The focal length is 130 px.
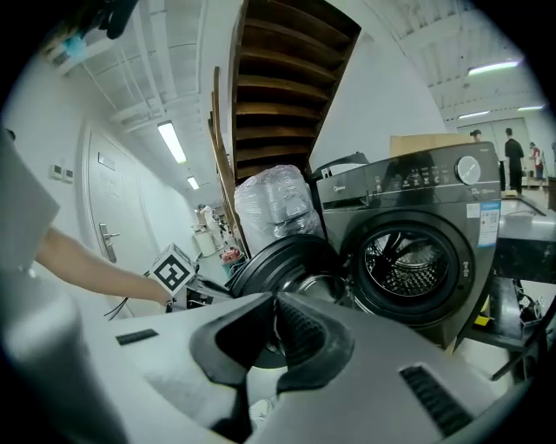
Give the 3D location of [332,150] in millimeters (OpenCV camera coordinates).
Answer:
(726, -1028, 1560)

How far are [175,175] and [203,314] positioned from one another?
422.9 cm

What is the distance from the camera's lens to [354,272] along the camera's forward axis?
48.6 centimetres

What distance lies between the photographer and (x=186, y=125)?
1502 millimetres

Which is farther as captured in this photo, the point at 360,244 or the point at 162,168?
the point at 162,168

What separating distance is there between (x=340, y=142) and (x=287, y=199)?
1.208 m

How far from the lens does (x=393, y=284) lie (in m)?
0.525

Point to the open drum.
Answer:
(408, 264)

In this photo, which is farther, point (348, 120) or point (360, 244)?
point (348, 120)

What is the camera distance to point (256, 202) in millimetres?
955

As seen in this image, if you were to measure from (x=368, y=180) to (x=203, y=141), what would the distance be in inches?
115.22

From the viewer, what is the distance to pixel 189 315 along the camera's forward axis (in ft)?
0.198

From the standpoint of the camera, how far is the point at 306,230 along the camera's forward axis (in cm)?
100.5

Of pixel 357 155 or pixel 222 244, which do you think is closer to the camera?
pixel 357 155

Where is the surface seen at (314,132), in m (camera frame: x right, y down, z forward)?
(0.510, -1.355, 1.619)

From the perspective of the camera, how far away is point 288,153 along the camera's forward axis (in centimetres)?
171.0

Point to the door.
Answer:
[278, 261]

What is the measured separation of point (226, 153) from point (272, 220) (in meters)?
1.335

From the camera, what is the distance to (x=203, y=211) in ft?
11.725
